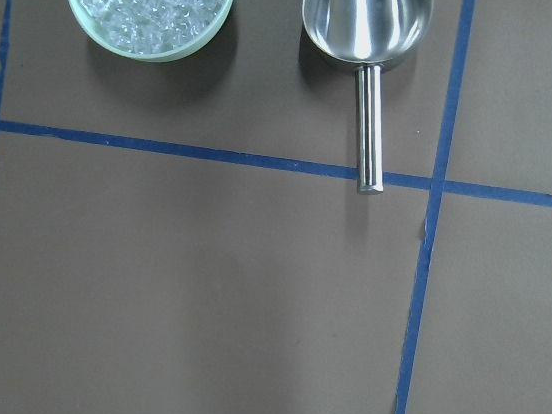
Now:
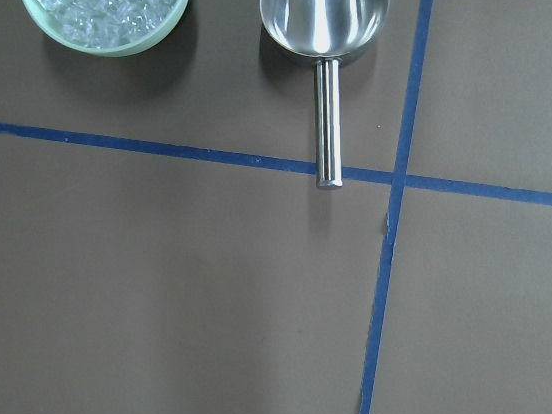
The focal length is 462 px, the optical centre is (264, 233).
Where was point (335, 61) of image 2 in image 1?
[377, 67]
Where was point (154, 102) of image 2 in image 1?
[194, 106]
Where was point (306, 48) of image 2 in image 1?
[347, 54]
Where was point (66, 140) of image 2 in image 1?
[107, 143]
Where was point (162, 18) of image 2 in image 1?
[204, 24]
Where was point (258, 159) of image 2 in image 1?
[296, 163]
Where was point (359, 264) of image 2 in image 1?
[396, 269]
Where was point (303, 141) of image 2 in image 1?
[341, 146]
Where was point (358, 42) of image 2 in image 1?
[400, 48]
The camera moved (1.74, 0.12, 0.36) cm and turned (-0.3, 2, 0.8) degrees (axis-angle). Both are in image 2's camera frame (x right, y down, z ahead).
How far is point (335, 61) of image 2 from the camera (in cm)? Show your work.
In image 1: (377, 67)
Lens distortion: small
With the camera's turn undone = (377, 67) rotated by (0.3, -2, -0.8) degrees = (358, 64)
Parallax in x = 358 - 335 = 23 px
Pixels from centre = 358 - 264 = 94 px
Depth = (focal length · move right - pixels from centre · move ahead) / parallax = (462 · 1.74 - 94 · 0.36) / 23 = (803.88 - 33.84) / 23 = 770.04 / 23 = 33.5 cm
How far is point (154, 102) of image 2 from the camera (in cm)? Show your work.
In image 1: (194, 106)
Lens distortion: small
With the camera's turn undone = (194, 106) rotated by (0.3, -2, -0.8) degrees = (175, 104)
Parallax in x = 175 - 154 = 21 px
Pixels from centre = 175 - 264 = -89 px
Depth = (focal length · move right - pixels from centre · move ahead) / parallax = (462 · 1.74 - (-89) · 0.36) / 21 = (803.88 - (-32.04)) / 21 = 835.92 / 21 = 39.8 cm
